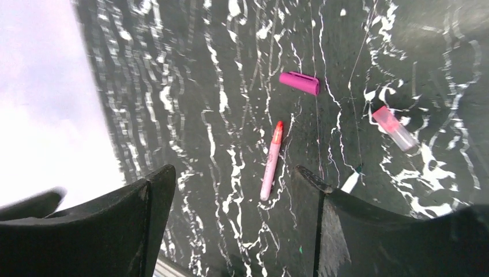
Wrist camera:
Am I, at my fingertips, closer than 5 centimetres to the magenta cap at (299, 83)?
no
